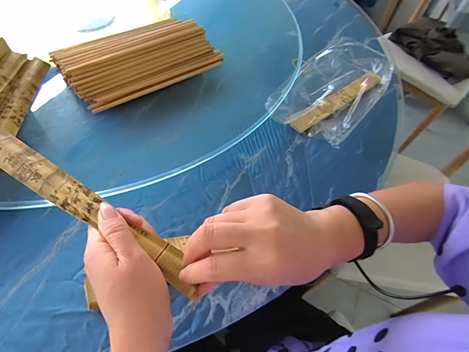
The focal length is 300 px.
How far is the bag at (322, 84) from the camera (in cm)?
59.6
